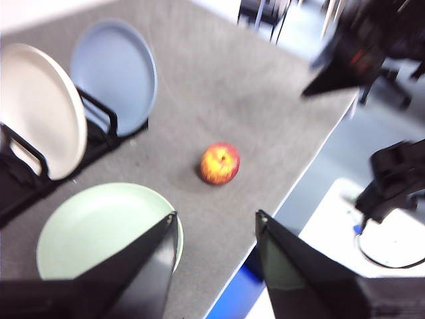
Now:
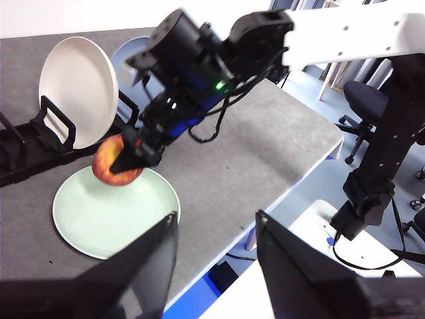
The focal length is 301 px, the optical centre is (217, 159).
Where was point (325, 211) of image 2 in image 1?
[348, 192]
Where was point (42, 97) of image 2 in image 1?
[2, 126]
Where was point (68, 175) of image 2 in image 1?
[51, 210]
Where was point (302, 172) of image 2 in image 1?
[315, 148]
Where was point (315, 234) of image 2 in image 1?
[340, 222]
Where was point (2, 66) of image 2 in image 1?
out of view
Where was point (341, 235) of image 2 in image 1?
[369, 219]
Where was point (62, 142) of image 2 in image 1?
[38, 174]
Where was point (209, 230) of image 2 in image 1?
[219, 245]
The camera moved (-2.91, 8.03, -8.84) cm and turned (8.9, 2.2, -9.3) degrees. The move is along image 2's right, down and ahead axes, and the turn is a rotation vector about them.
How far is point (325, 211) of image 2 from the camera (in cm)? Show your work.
Match in image 1: (348, 192)
Lens distortion: small
With the camera's turn undone = (348, 192) rotated by (-8.9, -2.2, 9.3) degrees = (328, 260)
Shift in y = 260 − 211 = 49 px
Pixels from centre = 260 − 159 = 101 px
Depth = (focal length × move down − pixels from centre × move ahead) / shift = (301 × 8.03 − 101 × (-8.84)) / 49 = (2417.03 − (-892.84)) / 49 = 3309.87 / 49 = 67.5 cm
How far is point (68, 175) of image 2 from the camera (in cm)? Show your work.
Match in image 1: (51, 210)
Lens distortion: small
With the camera's turn undone = (51, 210) rotated by (-8.9, -2.2, 9.3) degrees = (19, 231)
Shift in y = 231 − 175 = 56 px
Pixels from centre = 231 − 159 = 72 px
Depth = (focal length × move down − pixels from centre × move ahead) / shift = (301 × 8.03 − 72 × (-8.84)) / 56 = (2417.03 − (-636.48)) / 56 = 3053.51 / 56 = 54.5 cm
